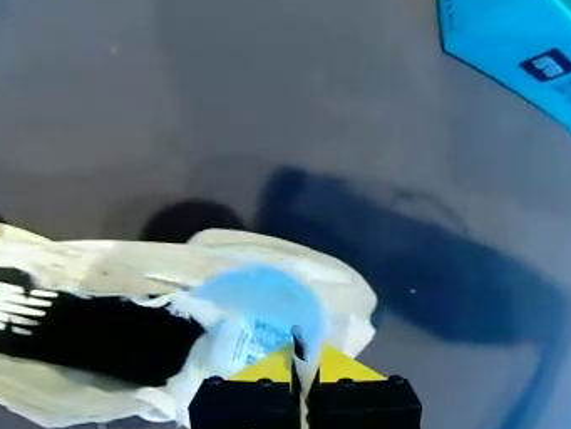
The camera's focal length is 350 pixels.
- Less than 0.6 m between the lens and the spot at pixel column 464, row 4?
(A) Yes
(B) No
- A
- Less than 0.2 m between the lens and the spot at pixel column 504, row 200?
(A) Yes
(B) No
- B
- Less than 0.1 m between the lens and the spot at pixel column 529, row 349?
(A) No
(B) Yes
- A
- Less than 0.08 m between the lens and the spot at pixel column 25, row 116?
(A) No
(B) Yes
- A
- Less than 0.59 m between the lens and the spot at pixel column 379, row 315?
(A) No
(B) Yes
- B
